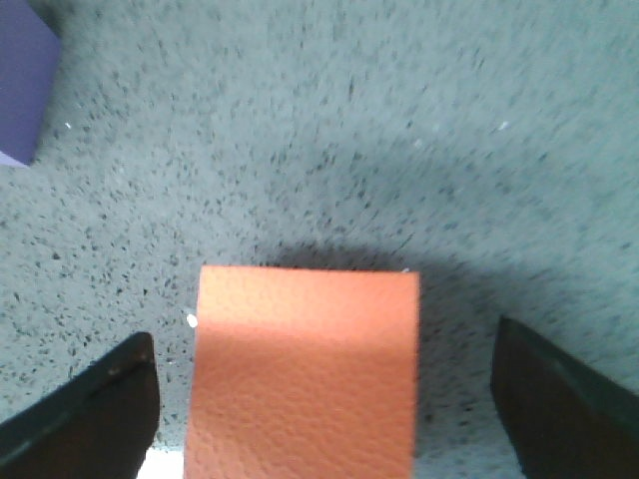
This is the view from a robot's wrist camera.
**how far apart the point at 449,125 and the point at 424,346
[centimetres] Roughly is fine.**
around 9 centimetres

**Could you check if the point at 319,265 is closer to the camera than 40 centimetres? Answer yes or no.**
yes

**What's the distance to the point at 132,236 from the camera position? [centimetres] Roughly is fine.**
around 20 centimetres

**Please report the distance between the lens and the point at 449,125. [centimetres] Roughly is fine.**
around 21 centimetres

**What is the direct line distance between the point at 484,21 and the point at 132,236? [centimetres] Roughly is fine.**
around 17 centimetres

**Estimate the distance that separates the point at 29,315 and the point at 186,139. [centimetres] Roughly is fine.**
around 9 centimetres

